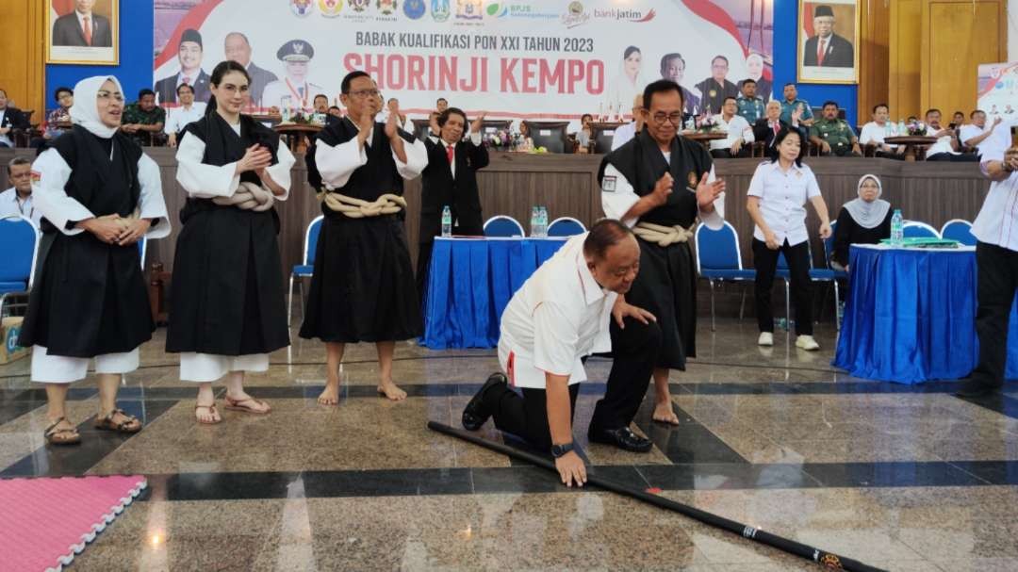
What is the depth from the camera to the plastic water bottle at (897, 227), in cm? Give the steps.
Opposite edges: (897, 208), (896, 246)
True size across the line of sight ≈ 24.4 cm
Size in the image = √((897 - 896)² + (246 - 208)²) = 38 px
Focal length ≈ 820 px
Depth = focal length × true size / size in the image = 820 × 24.4 / 38 = 526.5 cm
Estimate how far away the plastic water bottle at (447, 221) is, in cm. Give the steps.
Opposite edges: (447, 205), (446, 237)
True size across the line of sight ≈ 21.8 cm
Size in the image = √((447 - 446)² + (237 - 205)²) = 32 px
Depth = focal length × true size / size in the image = 820 × 21.8 / 32 = 558.6 cm
